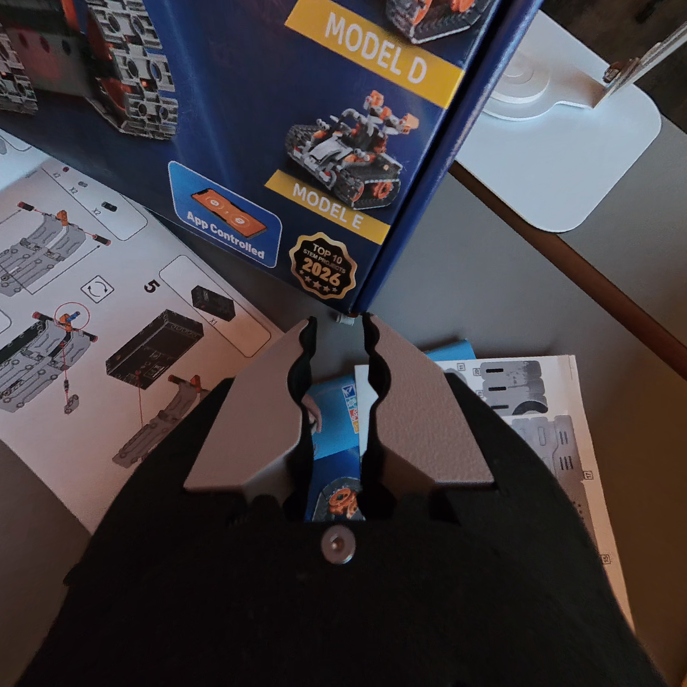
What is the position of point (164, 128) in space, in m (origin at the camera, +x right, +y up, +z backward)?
(-0.058, 0.069, -0.093)

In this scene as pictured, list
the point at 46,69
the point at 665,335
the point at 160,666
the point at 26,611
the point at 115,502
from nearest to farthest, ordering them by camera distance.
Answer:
the point at 160,666
the point at 115,502
the point at 46,69
the point at 26,611
the point at 665,335

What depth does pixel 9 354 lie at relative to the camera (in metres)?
0.14

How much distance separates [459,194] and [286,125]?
0.493 feet

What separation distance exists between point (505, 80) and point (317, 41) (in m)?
0.22

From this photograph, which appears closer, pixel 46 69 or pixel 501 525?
pixel 501 525

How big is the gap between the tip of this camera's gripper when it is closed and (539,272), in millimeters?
134

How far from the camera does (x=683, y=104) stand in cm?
127.0

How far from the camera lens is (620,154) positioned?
209mm

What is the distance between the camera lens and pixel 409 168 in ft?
0.25

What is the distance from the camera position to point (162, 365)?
0.15 metres

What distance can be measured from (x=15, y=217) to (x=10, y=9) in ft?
0.34

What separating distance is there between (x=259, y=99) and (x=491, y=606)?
118 millimetres

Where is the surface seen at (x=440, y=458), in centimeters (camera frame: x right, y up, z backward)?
(2.3, -2.7, -6.8)

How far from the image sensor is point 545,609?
4.3 centimetres

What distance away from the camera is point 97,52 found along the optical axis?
87 mm

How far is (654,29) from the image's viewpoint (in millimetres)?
1359

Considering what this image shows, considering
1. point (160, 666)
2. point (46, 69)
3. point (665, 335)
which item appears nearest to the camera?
point (160, 666)

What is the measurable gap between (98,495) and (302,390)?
115mm

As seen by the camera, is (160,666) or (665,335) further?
(665,335)

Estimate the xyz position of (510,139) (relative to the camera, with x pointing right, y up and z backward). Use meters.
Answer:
(0.116, 0.143, -0.202)

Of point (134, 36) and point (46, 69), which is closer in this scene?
point (134, 36)

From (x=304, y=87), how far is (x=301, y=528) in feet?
0.32

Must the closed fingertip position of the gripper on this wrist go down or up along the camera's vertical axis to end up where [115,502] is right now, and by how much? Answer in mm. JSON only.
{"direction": "down", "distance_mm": 46}

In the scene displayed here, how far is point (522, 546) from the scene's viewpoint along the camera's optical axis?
5.3 centimetres

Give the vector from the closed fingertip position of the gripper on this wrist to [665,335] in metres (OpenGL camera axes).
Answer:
(0.206, -0.008, -0.030)

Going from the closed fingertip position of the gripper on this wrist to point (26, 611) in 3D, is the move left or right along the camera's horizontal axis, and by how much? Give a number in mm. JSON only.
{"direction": "left", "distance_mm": 134}
